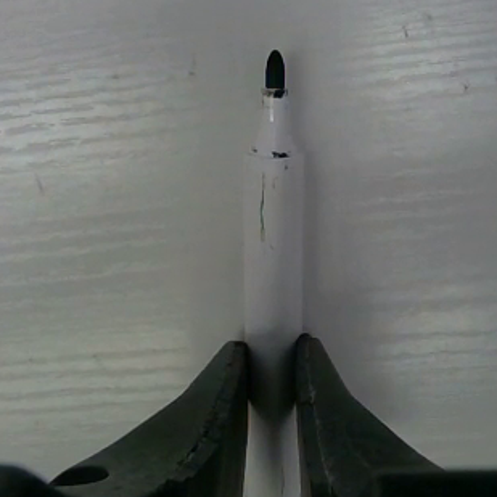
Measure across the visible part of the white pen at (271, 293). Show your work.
Real span ~ 1.3 cm
Edges: (245, 293), (302, 293)
Span in the image = 302 - 245 = 57 px
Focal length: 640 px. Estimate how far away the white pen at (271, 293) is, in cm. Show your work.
Depth = focal length * real span / span in the image = 640 * 1.3 / 57 = 14.6 cm
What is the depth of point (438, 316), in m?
0.15
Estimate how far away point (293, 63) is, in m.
0.14
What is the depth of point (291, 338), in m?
0.14
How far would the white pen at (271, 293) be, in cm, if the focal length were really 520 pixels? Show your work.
Depth = focal length * real span / span in the image = 520 * 1.3 / 57 = 11.9 cm
